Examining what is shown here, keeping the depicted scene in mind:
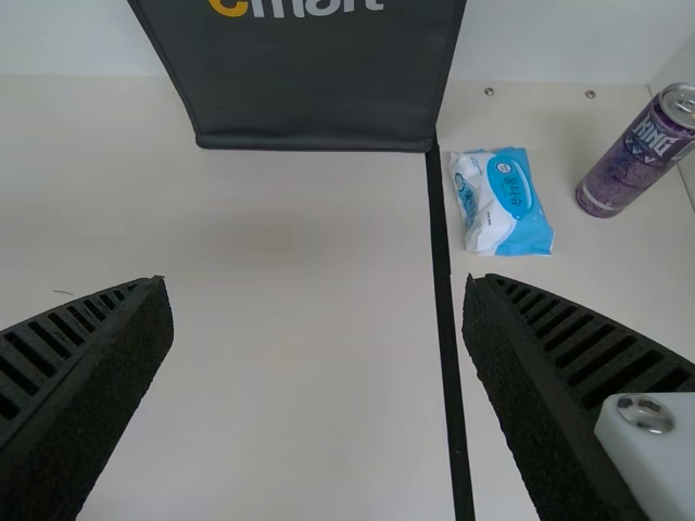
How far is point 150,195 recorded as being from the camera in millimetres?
509

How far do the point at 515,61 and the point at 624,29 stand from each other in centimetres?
13.0

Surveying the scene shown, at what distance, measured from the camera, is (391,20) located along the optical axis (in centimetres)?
38.6

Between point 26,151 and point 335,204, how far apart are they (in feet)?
1.313

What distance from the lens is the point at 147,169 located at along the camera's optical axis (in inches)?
20.68

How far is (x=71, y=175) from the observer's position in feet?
1.708

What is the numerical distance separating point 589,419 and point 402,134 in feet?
1.611

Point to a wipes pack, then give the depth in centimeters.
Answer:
(505, 201), 44.5 centimeters

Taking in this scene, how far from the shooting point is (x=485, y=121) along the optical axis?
0.568 meters

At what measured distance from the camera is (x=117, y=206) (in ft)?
1.646

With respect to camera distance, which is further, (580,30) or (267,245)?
(580,30)

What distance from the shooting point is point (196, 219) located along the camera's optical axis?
0.496m

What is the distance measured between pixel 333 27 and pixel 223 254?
0.259 m

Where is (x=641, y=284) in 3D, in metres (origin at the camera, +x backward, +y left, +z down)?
(-0.467, -0.324, 0.028)

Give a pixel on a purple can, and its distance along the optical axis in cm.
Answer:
[640, 151], 40.7 cm

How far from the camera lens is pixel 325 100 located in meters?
0.476

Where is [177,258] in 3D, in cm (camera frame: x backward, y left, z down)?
(-47.4, 19.0, -0.1)

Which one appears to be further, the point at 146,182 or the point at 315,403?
the point at 146,182

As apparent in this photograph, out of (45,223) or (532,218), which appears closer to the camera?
(532,218)
